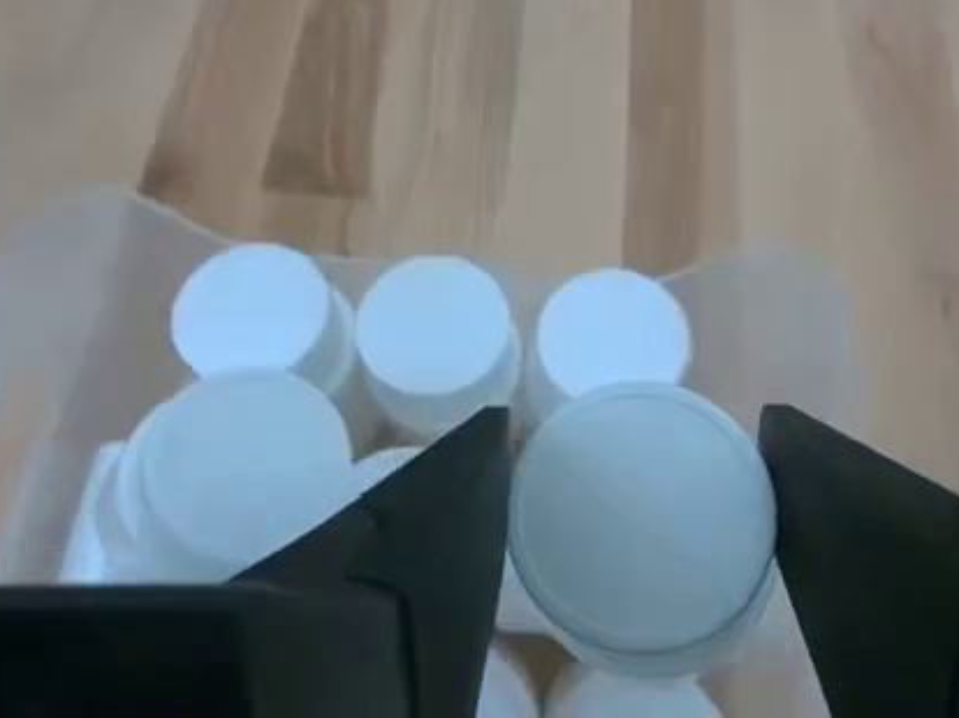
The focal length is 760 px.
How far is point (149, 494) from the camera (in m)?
0.124
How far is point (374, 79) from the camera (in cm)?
29.3
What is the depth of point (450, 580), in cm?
7.2
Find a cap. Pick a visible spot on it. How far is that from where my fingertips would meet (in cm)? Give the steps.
Where the fingertips would meet: at (637, 434), depth ~ 10.9 cm
Cap: at (642, 494), depth ~ 9.6 cm
Forward = object depth - fingertip depth = 9.6 - 10.9 = -1.3 cm
Right of the fingertips ~ 0.0 cm
Down from the fingertips ~ 0.5 cm
Total distance = sqrt(forward**2 + right**2 + down**2) = sqrt((-1.3)**2 + 0.0**2 + 0.5**2) = 1.4 cm
